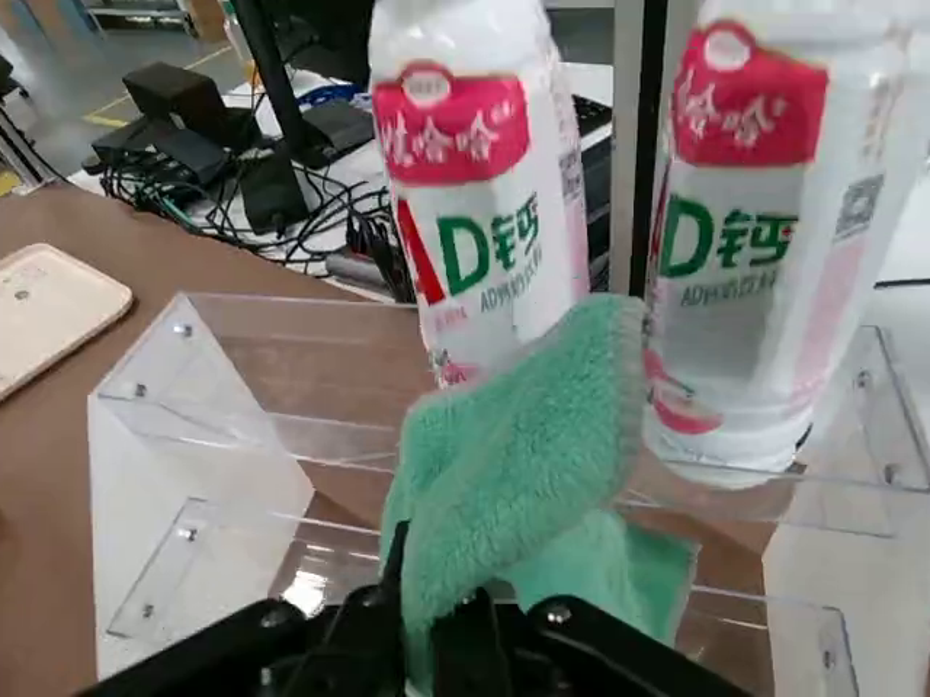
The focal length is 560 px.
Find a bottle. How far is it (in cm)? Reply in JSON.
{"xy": [475, 124], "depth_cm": 13.6}
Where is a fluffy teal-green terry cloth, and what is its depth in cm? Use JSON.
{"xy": [515, 465], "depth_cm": 11.6}
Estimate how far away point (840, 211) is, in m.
0.130
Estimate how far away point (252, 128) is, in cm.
98.2
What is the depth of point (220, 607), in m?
0.362
